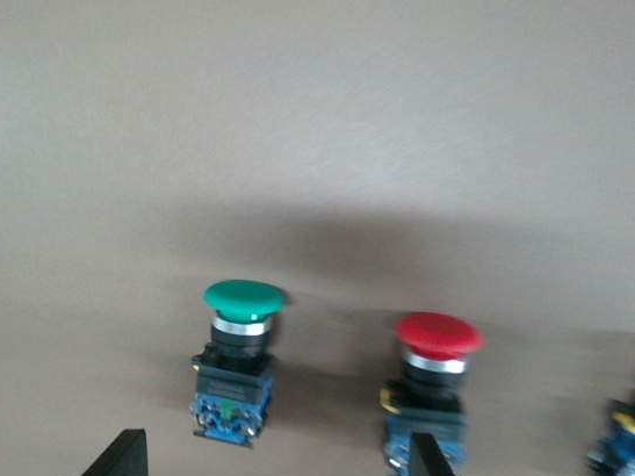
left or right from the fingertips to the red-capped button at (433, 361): right
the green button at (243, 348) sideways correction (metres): left 0.022
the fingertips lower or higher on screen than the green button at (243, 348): lower
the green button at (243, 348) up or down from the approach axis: up
